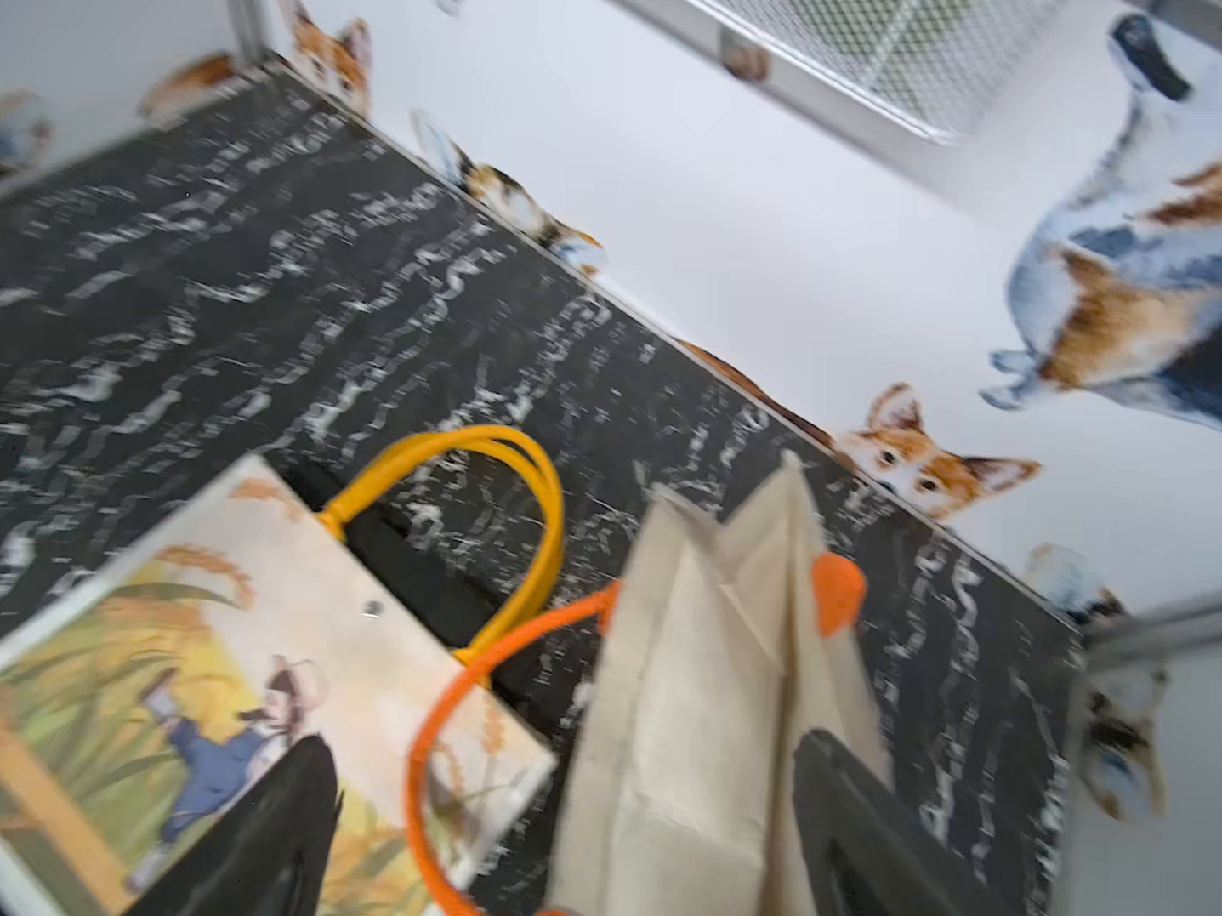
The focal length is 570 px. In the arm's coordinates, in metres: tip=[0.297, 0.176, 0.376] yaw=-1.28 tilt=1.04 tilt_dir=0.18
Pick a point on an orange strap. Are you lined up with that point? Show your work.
Orange strap: pixel (578, 611)
Spot straight below the gripper: (473, 808)
Error right in the picture: about 0.060 m
Error up in the picture: about 0.112 m
Picture right, in the arm's axes = (cos(yaw), sin(yaw)) = (cos(-1.28), sin(-1.28)) = (0.287, -0.958)
Picture up, in the arm's axes = (-sin(yaw), cos(yaw)) = (0.958, 0.287)
Move = error right * picture right + error up * picture up = 0.060 * (0.287, -0.958) + 0.112 * (0.958, 0.287) = (0.125, -0.025) m
Target = tip + move = (0.297, 0.176) + (0.125, -0.025) = (0.422, 0.151) m
Distance to move = sqrt(0.125^2 + (-0.025)^2) = 0.127 m
Lined up (within 0.02 m)? 0.127 >= 0.02, so no
